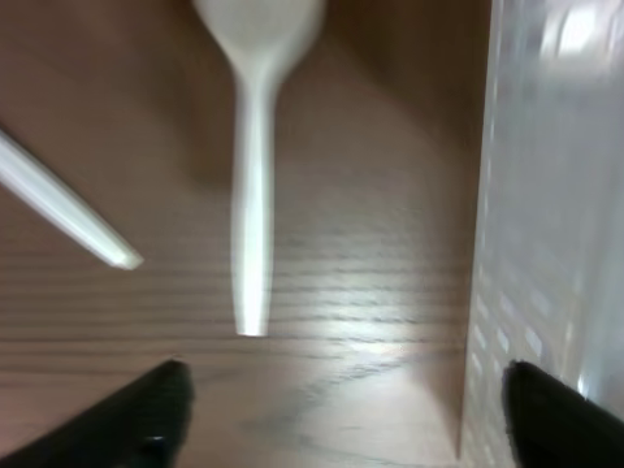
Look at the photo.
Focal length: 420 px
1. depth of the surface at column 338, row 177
Around 6.2 inches.
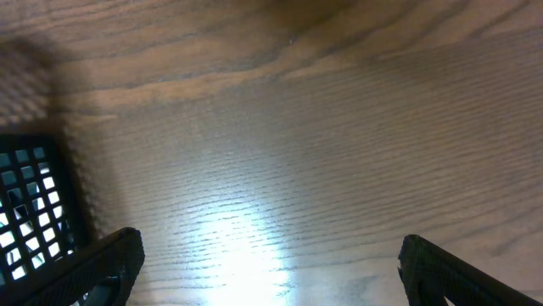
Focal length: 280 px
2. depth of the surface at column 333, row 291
Around 9.6 inches.
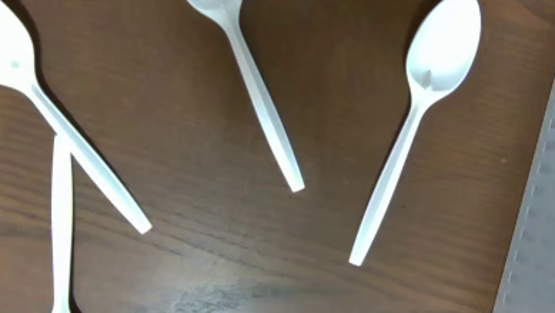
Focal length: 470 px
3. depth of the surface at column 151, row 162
Around 10.8 inches.
